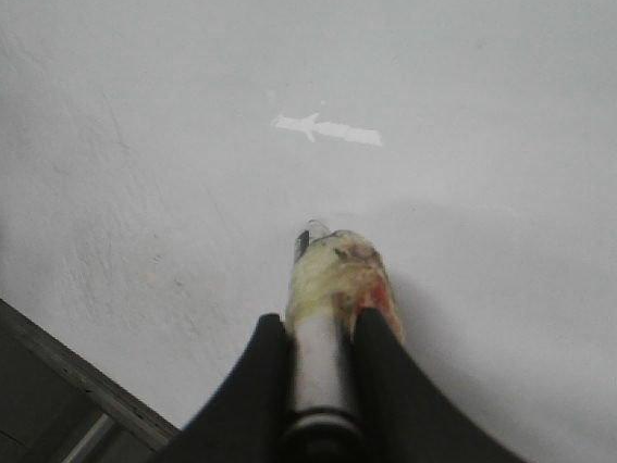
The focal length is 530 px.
(1) quick check: the spot at x=578, y=209 or the spot at x=377, y=33 closer to cam?
Solution: That's the spot at x=578, y=209.
(2) The spot at x=274, y=167 is less than 6.7 inches from camera, true? (Y/N)
Solution: N
(3) How far off is the spot at x=379, y=12 from whoever took this picture?
Solution: 7.3 inches from the camera.
(4) Need depth of the spot at x=96, y=83 from the camera.
Solution: It's about 11.5 inches away.
(5) Work out whether the spot at x=94, y=388 or the spot at x=256, y=157 is the more distant one.
Solution: The spot at x=94, y=388 lies farther out.
(6) The spot at x=379, y=12 to the spot at x=274, y=167, how far?
Solution: I'd say 2.9 inches.
